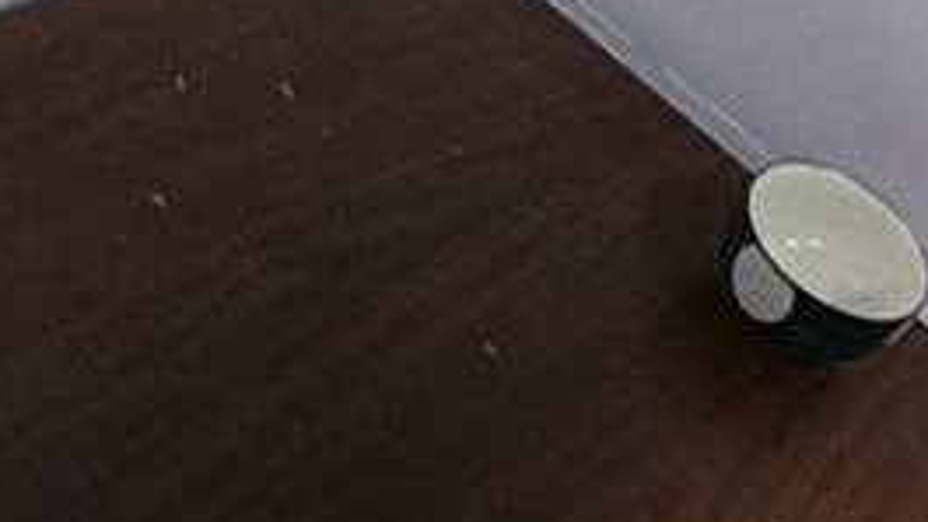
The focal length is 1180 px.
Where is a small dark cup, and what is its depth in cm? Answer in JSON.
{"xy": [824, 261], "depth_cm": 60.1}
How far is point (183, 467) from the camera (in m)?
0.443
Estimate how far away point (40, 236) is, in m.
0.483
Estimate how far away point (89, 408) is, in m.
0.441
